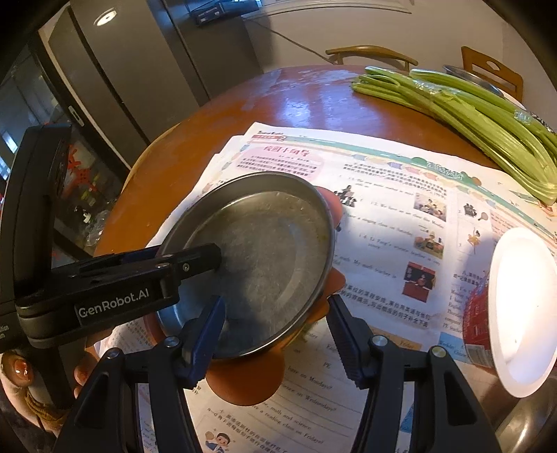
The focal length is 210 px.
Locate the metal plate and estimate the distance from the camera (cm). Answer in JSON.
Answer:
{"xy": [265, 251], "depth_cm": 14.9}

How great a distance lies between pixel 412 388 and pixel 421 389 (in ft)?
0.209

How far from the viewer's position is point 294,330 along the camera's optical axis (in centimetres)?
10.8

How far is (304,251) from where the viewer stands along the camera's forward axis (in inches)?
5.35

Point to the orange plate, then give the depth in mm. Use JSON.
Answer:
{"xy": [243, 379], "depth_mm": 100}

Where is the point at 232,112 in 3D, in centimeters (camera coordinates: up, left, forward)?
(25.6, 8.5, 35.5)

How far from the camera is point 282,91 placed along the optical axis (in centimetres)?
36.6

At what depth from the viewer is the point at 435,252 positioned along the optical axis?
0.134 meters

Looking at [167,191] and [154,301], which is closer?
[154,301]

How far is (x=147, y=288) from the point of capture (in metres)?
0.079

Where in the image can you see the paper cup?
(487, 314)

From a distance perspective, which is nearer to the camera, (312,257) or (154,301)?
(154,301)

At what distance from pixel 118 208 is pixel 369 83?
496 millimetres

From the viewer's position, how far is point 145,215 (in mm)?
253

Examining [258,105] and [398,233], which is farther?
[258,105]

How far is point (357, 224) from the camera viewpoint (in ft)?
0.547

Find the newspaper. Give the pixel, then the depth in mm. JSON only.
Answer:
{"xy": [383, 216], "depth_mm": 164}

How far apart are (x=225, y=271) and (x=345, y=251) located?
9.2cm

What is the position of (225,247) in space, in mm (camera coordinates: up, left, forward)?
(-3, 39, 162)

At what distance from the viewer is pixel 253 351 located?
10.1cm

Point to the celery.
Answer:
(469, 115)
